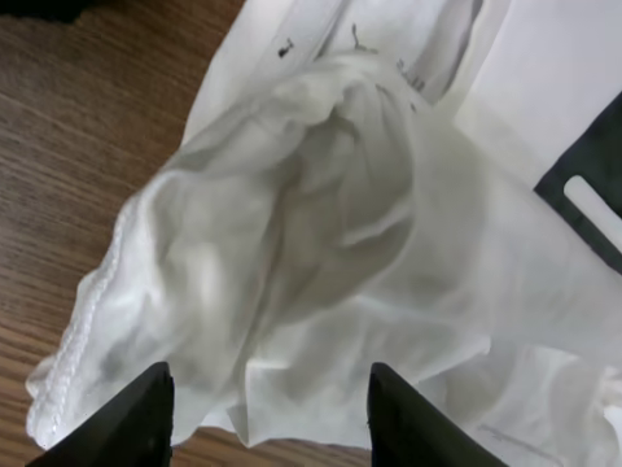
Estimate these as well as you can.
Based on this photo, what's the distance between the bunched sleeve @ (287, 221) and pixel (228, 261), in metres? approx. 0.021 m
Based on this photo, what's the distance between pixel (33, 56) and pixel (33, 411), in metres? approx. 0.114 m
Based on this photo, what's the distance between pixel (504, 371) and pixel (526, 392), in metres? approx. 0.017 m
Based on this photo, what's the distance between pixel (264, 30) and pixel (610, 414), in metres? approx. 0.217 m
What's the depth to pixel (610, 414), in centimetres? approx. 19.9 cm
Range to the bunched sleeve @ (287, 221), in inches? approx. 5.0 in
